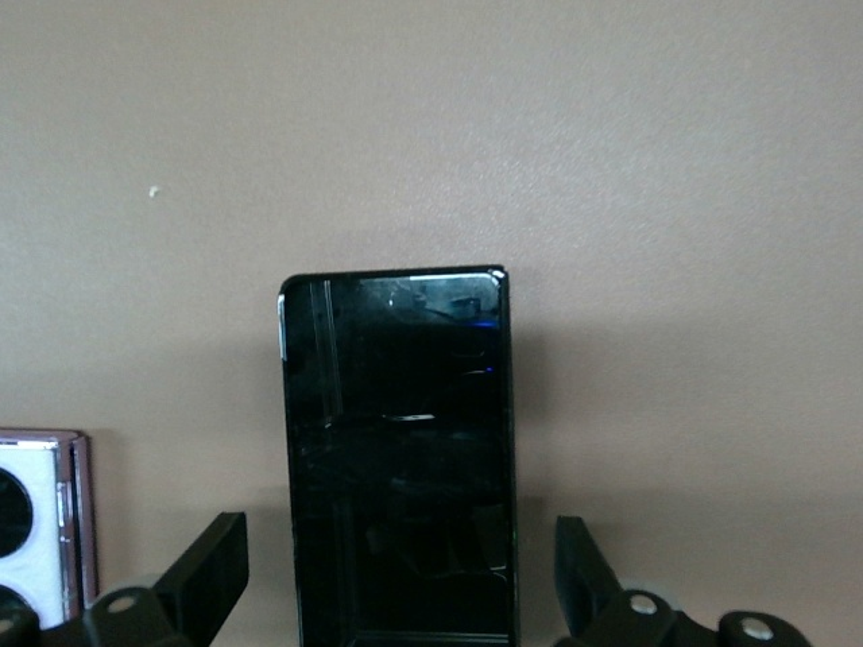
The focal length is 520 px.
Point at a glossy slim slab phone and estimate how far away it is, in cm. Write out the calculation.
Location: (395, 452)
Edges: (289, 463), (514, 455)
Apparent size = sqrt((514 - 289)^2 + (463 - 455)^2) = 225 px
Physical size: about 6.7 cm
Depth = focal length * physical size / apparent size = 520 * 6.7 / 225 = 15.5 cm
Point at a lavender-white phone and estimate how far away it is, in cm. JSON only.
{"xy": [39, 520], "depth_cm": 17.1}
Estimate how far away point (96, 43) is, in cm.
16.9
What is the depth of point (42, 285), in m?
0.18
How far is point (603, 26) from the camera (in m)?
0.15
